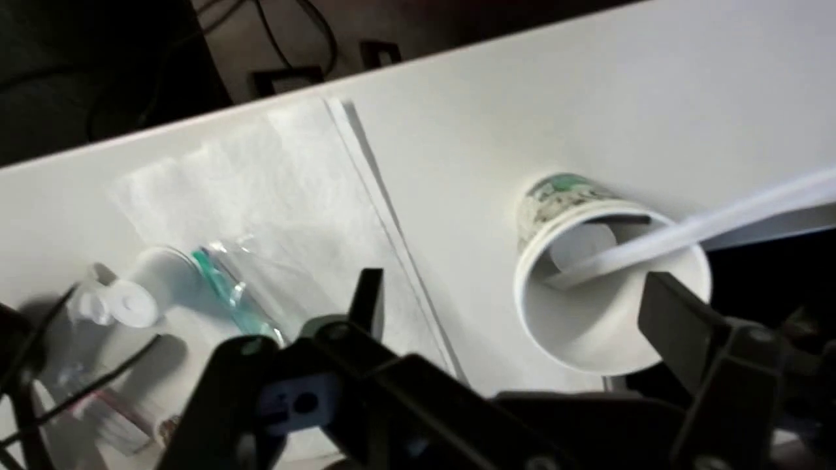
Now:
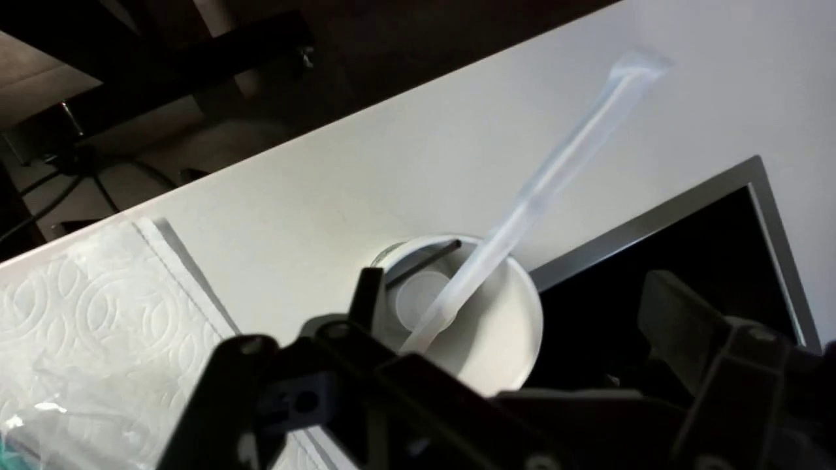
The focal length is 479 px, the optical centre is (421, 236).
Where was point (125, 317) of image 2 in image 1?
[307, 183]
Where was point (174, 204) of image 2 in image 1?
[361, 89]
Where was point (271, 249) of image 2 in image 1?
[440, 151]
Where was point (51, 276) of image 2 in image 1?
[254, 135]
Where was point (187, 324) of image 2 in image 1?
[355, 202]
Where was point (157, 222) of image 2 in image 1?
[344, 103]
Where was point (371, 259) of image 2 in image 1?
[529, 186]
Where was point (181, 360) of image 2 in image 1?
[346, 230]
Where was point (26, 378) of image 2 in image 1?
[227, 214]
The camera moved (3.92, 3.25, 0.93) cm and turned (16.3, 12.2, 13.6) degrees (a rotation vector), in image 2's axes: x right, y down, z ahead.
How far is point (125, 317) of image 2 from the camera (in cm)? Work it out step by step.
Same point in image 1: (307, 183)
Lens distortion: small
Corrected for the turn = (307, 183) rotated by (-16.3, -12.2, -13.6) degrees = (195, 365)
Disparity in x = 195 − 125 = 70 px
Pixels from centre = 195 − 421 = -226 px
Depth = (focal length × move right − pixels from centre × move ahead) ÷ disparity = (479 × 3.92 − (-226) × 0.93) ÷ 70 = (1877.68 − (-210.18)) ÷ 70 = 2087.86 ÷ 70 = 29.8 cm
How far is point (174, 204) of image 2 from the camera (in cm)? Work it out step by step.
Same point in image 1: (361, 89)
Lens distortion: small
Corrected for the turn = (361, 89) rotated by (-16.3, -12.2, -13.6) degrees = (240, 255)
Disparity in x = 240 − 174 = 66 px
Pixels from centre = 240 − 421 = -181 px
Depth = (focal length × move right − pixels from centre × move ahead) ÷ disparity = (479 × 3.92 − (-181) × 0.93) ÷ 66 = (1877.68 − (-168.33)) ÷ 66 = 2046.01 ÷ 66 = 31.0 cm
